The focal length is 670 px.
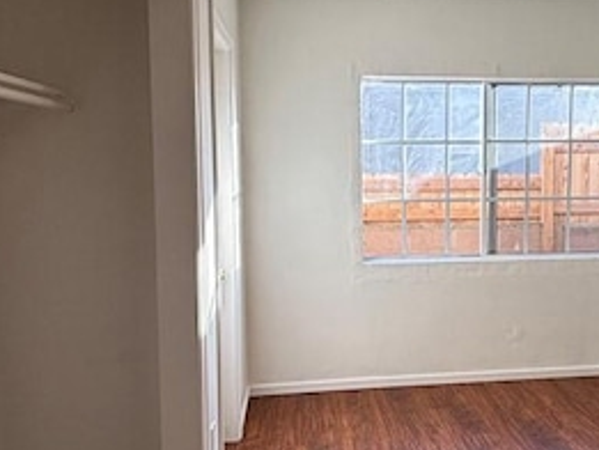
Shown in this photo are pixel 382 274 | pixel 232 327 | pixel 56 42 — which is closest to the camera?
pixel 56 42

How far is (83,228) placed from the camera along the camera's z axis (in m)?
2.39

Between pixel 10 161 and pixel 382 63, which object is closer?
pixel 10 161

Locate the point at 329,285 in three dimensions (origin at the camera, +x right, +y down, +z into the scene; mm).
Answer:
(198, 353, 3926)

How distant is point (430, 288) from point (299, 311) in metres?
0.78

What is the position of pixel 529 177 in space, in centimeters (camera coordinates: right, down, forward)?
(143, -29, 399)

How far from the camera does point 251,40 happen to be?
380cm

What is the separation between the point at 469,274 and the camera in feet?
12.9

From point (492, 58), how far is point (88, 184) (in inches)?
97.1

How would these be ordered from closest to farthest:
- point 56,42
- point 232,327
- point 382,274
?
point 56,42
point 232,327
point 382,274

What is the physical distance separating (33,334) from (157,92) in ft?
3.07

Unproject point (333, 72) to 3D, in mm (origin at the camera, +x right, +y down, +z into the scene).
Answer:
(218, -859, 3806)

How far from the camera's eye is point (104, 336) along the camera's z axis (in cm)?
243

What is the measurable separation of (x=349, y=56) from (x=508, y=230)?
142 cm

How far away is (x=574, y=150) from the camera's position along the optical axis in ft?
13.0

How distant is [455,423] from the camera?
339 centimetres

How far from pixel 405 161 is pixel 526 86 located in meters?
0.87

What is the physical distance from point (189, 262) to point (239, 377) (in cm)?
148

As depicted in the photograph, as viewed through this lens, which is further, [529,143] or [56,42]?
[529,143]

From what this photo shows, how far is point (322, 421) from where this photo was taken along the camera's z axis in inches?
139

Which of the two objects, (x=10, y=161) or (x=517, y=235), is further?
(x=517, y=235)

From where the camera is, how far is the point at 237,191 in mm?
3582

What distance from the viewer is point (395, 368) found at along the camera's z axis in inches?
157
